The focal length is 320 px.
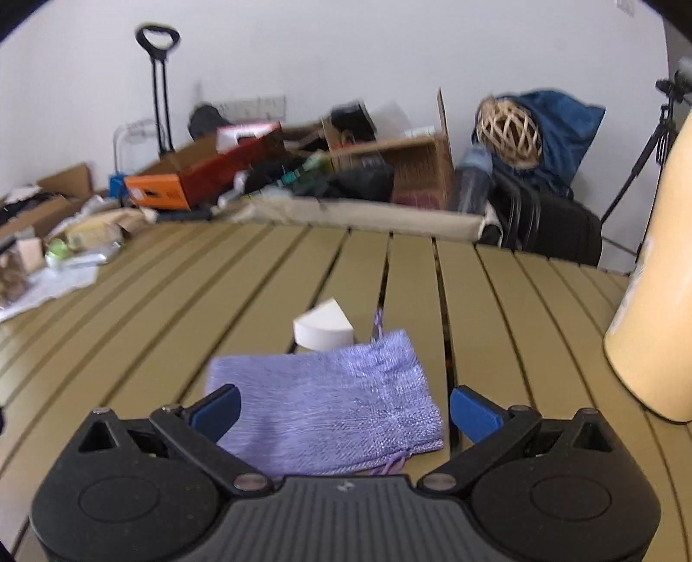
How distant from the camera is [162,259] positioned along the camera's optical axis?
0.38 meters

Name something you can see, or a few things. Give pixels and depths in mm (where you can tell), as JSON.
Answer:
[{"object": "white paper wedge", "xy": [321, 331], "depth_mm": 226}, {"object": "tall cream container", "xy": [658, 303]}, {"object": "lilac woven pouch", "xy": [332, 402], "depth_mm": 187}, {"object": "slatted table", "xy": [259, 277], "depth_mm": 332}]

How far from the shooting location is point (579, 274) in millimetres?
371

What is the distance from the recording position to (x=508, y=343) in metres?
0.25

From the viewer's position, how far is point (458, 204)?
0.53 metres

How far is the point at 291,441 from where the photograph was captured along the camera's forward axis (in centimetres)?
16.6

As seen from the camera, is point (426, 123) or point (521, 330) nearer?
point (521, 330)

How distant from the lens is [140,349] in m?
0.23

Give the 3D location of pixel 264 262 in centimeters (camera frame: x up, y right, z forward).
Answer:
(5.8, -9.7, 36.4)

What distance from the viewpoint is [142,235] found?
0.46 metres

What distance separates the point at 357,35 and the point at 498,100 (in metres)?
0.45

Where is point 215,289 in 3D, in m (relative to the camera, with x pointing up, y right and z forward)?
(0.023, -0.137, 0.312)

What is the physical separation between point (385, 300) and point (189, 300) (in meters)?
0.19

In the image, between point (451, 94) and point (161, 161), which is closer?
point (161, 161)

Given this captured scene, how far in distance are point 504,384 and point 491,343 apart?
0.05 meters

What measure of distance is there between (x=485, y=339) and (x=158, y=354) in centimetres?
27.1

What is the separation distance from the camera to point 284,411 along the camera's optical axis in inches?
7.23

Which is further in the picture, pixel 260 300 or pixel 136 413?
pixel 260 300
